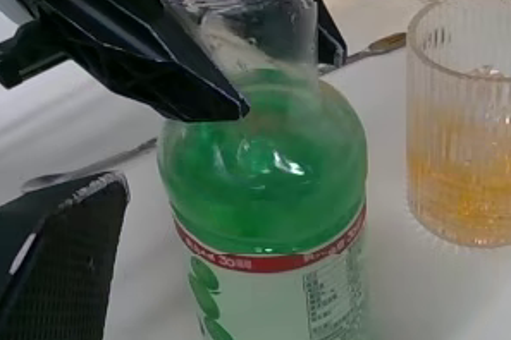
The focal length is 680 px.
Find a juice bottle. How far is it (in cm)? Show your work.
Pixel: (264, 188)
Edges: (160, 169), (359, 124)
Apparent size = √((359 - 160)² + (169 - 124)²) = 204 px
True size ≈ 5.5 cm
Depth = focal length · true size / apparent size = 680 · 5.5 / 204 = 18.3 cm
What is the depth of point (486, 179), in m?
0.279
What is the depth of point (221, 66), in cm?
15.9
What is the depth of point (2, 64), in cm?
18.4
